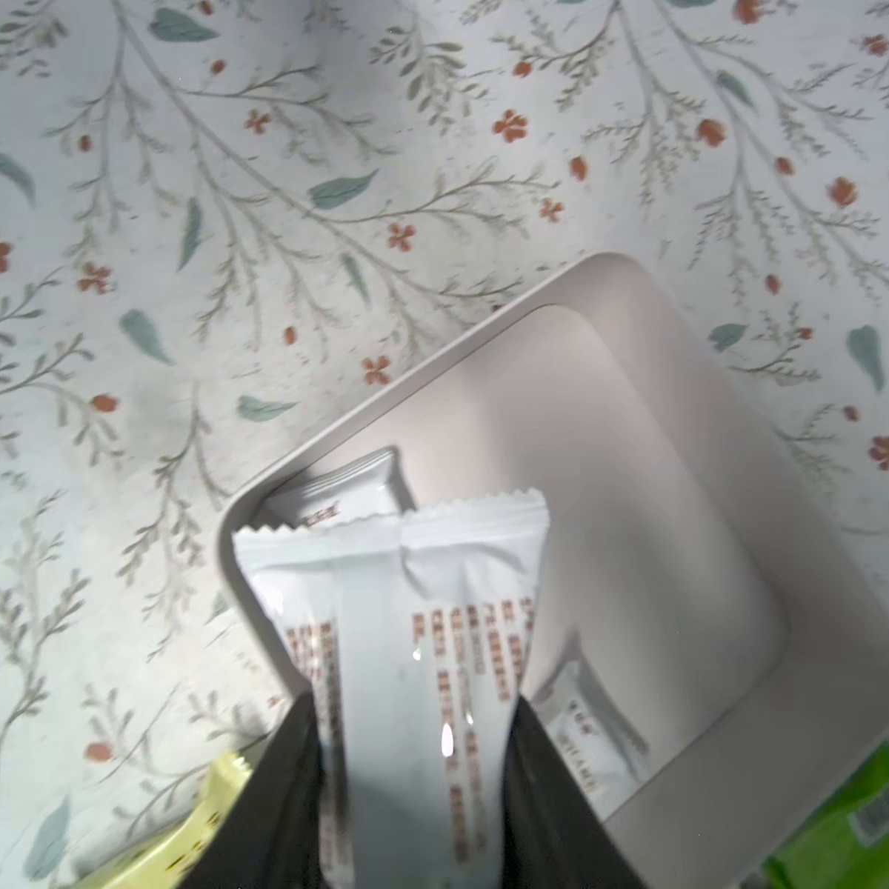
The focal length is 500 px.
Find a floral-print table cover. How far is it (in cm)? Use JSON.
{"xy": [104, 232], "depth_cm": 23.0}
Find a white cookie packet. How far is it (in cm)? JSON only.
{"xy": [598, 742], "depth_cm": 19.3}
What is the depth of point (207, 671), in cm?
20.7
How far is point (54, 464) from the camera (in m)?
0.214
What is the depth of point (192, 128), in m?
0.240
